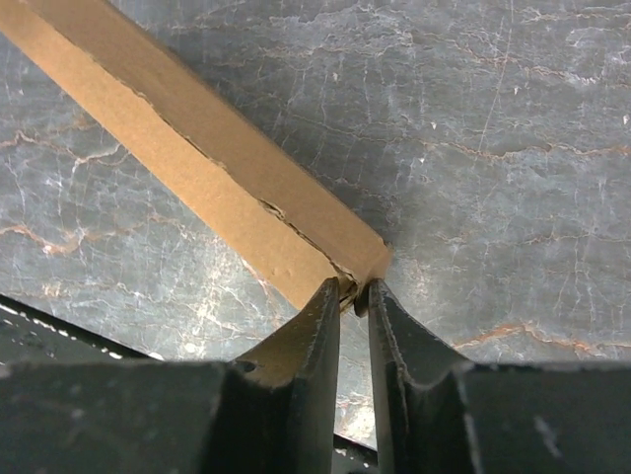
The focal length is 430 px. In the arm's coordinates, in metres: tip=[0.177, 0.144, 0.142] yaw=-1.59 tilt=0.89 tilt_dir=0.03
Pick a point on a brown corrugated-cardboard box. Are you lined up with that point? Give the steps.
Brown corrugated-cardboard box: at (277, 216)
Where the gripper would land if lowered straight down: (353, 286)
Gap right in the picture ≈ -0.025 m
Gap up in the picture ≈ 0.025 m
Picture right, in the arm's axes = (cos(yaw), sin(yaw)) = (cos(-1.59), sin(-1.59)) = (-0.019, -1.000)
Picture up, in the arm's axes = (-sin(yaw), cos(yaw)) = (1.000, -0.019)
Move = gap right * picture right + gap up * picture up = -0.025 * (-0.019, -1.000) + 0.025 * (1.000, -0.019) = (0.025, 0.025) m
Goal = tip + move = (0.177, 0.144) + (0.025, 0.025) = (0.202, 0.169) m
Distance to move = sqrt(0.025^2 + 0.025^2) = 0.035 m
Lined up (within 0.02 m)? 0.035 >= 0.02, so no
